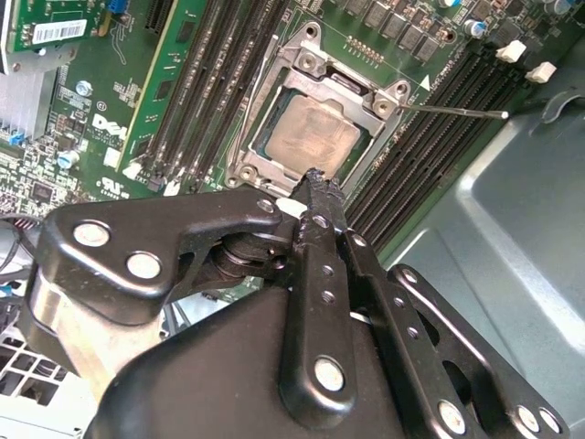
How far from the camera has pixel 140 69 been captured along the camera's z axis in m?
0.188

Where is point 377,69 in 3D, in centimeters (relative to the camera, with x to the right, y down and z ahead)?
(4.5, -7.7, 18.8)

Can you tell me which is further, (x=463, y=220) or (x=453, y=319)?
(x=463, y=220)

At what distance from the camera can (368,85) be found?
186 millimetres

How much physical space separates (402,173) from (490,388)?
146 mm

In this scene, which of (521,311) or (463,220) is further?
(463,220)

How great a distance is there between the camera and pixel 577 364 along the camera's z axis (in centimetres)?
12.3

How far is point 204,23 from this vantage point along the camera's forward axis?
0.174m

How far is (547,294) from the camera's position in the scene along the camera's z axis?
144 millimetres

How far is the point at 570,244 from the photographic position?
14.6 cm

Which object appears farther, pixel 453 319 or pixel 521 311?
pixel 521 311

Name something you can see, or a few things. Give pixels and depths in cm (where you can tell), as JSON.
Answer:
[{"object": "silvery cpu cover", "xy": [313, 136], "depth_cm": 19.9}, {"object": "thin locking lever", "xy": [457, 112]}]

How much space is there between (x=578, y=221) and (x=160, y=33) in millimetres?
206

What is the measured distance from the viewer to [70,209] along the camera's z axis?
0.070 metres

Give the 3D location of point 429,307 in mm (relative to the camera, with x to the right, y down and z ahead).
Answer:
(41, 27, 108)

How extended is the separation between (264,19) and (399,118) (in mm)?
88

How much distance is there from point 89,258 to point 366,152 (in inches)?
6.63

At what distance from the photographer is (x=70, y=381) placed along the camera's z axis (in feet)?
0.781
